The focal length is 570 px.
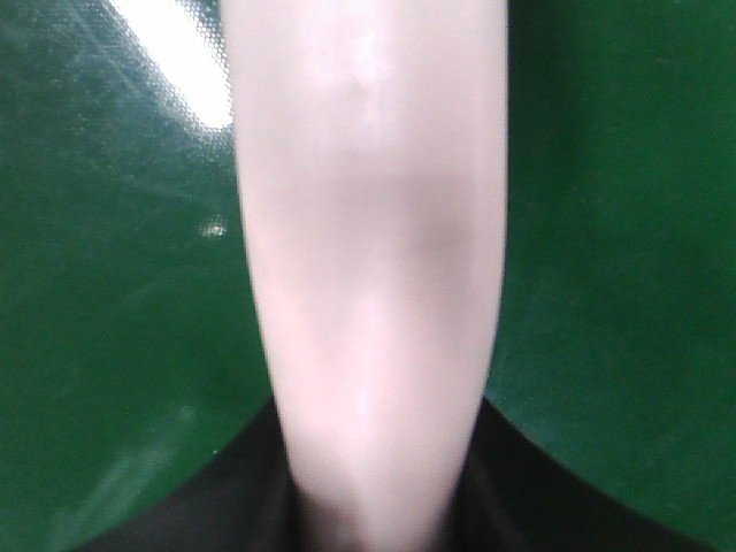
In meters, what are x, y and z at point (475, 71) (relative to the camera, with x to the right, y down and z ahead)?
(0.015, -0.025, 0.077)

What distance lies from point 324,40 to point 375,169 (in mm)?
17

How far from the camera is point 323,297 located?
8.0 cm

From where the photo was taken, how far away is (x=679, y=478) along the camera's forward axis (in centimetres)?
17.4

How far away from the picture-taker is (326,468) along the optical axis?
0.279ft

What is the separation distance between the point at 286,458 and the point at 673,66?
131 millimetres

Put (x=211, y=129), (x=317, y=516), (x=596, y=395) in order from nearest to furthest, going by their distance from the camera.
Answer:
(x=317, y=516), (x=211, y=129), (x=596, y=395)

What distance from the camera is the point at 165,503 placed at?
6.9 centimetres

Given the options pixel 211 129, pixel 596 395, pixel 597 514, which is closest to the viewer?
pixel 597 514

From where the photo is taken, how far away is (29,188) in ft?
0.491

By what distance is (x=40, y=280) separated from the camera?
157mm

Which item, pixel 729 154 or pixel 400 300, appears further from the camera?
pixel 729 154

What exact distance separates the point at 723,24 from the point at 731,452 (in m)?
0.123

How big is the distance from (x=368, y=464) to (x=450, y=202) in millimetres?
40

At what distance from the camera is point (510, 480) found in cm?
7.2

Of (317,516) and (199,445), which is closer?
(317,516)

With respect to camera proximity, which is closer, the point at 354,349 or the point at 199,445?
the point at 354,349

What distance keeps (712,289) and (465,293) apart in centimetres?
10.9

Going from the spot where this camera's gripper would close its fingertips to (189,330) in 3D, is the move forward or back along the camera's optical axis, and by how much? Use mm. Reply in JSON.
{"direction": "forward", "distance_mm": 40}

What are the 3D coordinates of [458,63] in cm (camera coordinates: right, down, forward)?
(1.2, -2.6, 7.5)

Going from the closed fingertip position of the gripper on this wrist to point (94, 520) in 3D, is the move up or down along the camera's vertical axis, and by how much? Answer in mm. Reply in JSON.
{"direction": "down", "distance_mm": 52}

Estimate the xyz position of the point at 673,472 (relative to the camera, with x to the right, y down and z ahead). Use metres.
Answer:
(0.093, 0.065, 0.174)

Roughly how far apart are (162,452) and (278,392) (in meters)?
0.100

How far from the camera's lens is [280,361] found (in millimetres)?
88

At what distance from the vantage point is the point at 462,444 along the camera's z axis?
8.3 centimetres

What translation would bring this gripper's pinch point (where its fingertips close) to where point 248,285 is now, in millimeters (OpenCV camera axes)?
(-33, -22, 36)

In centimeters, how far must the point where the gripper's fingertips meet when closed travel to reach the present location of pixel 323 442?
3.7
